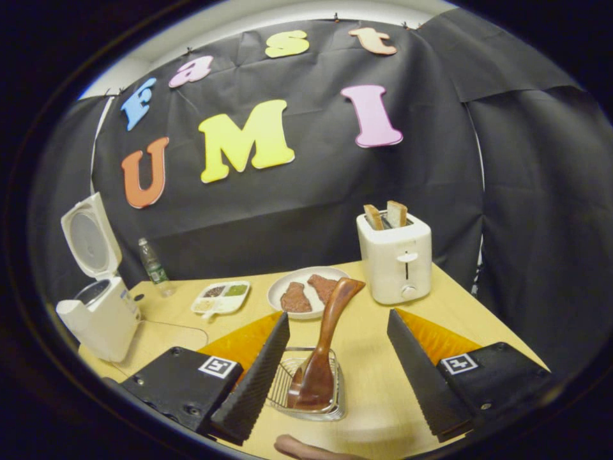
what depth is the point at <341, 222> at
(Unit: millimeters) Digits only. 689
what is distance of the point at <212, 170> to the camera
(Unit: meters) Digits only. 0.675
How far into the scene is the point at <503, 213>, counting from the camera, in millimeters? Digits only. 503
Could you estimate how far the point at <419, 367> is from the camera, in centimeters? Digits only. 6.6
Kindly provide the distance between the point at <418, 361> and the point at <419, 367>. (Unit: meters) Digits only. 0.004
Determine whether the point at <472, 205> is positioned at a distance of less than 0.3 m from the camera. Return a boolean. False
